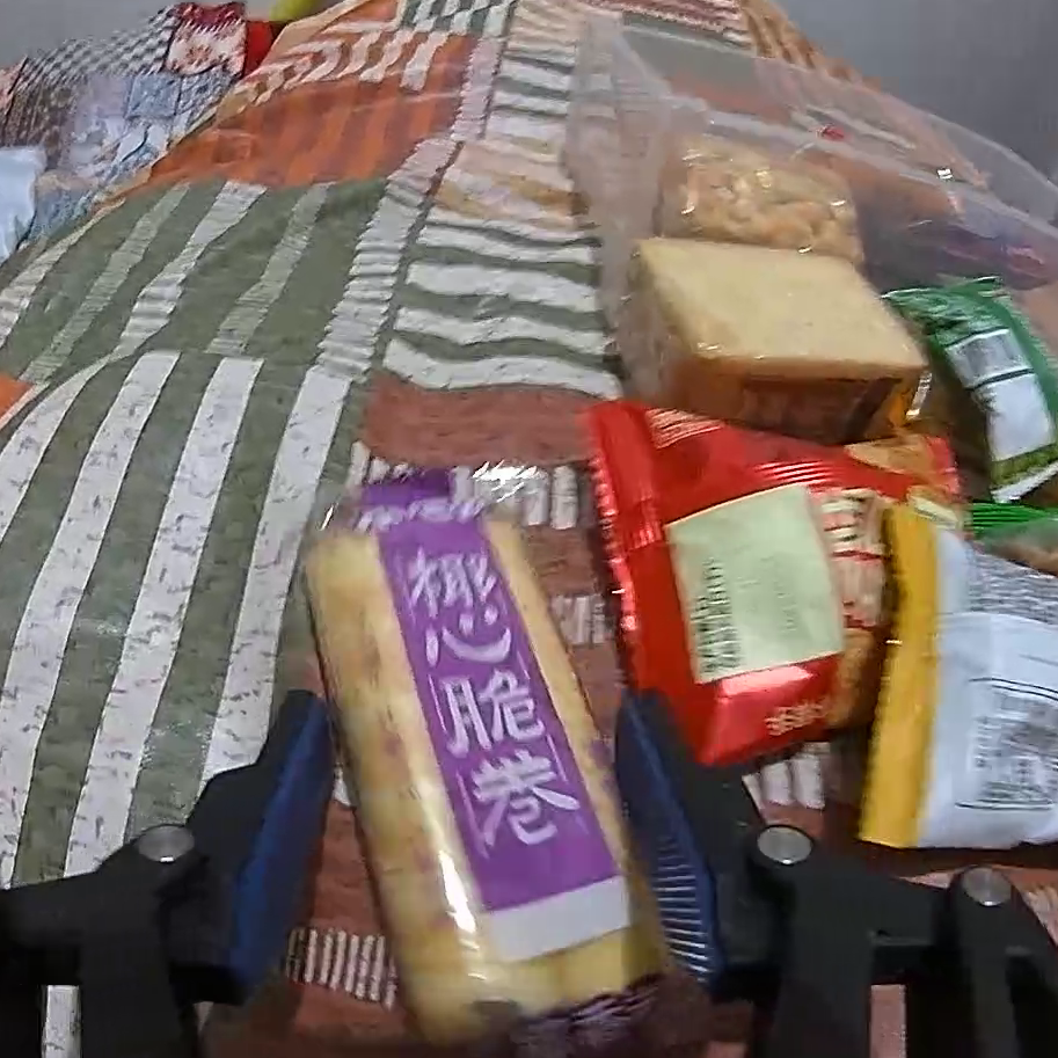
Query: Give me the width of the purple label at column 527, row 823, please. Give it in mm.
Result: around 19 millimetres
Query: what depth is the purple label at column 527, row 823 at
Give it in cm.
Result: around 9.6 centimetres
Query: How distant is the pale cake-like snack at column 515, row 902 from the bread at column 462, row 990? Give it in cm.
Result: around 1.5 centimetres
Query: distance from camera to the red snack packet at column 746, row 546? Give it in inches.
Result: around 5.1 inches
